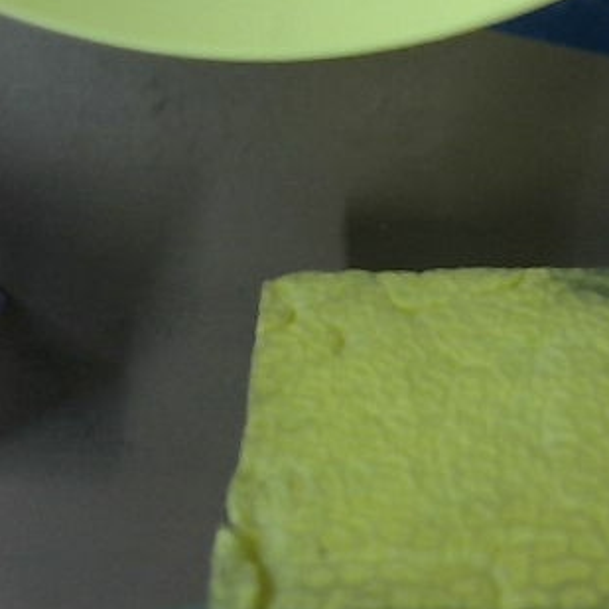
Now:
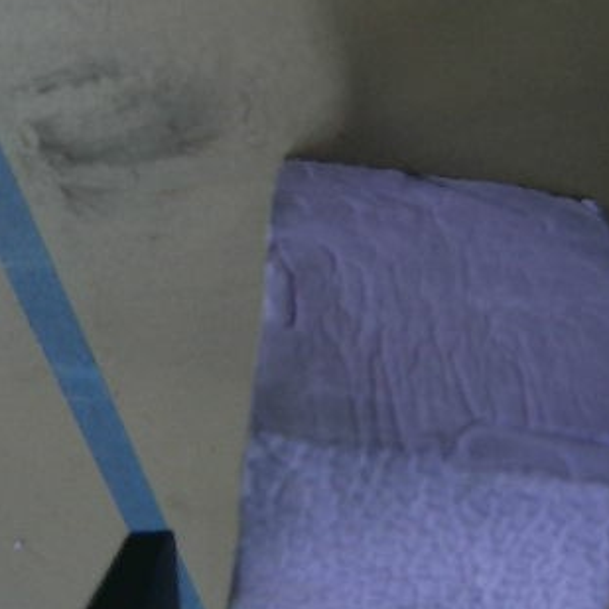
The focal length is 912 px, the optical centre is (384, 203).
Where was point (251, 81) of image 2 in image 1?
out of view
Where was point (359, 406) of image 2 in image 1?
out of view
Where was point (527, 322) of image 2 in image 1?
out of view
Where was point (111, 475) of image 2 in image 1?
out of view
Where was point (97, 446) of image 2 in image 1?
out of view
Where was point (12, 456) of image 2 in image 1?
out of view
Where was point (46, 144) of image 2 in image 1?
out of view
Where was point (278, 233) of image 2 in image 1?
out of view
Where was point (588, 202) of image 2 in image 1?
out of view
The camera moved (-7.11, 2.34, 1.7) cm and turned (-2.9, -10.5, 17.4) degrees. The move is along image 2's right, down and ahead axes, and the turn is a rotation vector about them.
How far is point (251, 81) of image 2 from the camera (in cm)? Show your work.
Match in image 1: out of view, so can't triangulate
Depth ~ 15.3 cm
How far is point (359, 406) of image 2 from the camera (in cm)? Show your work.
Match in image 1: out of view, so can't triangulate
Depth ~ 11.7 cm
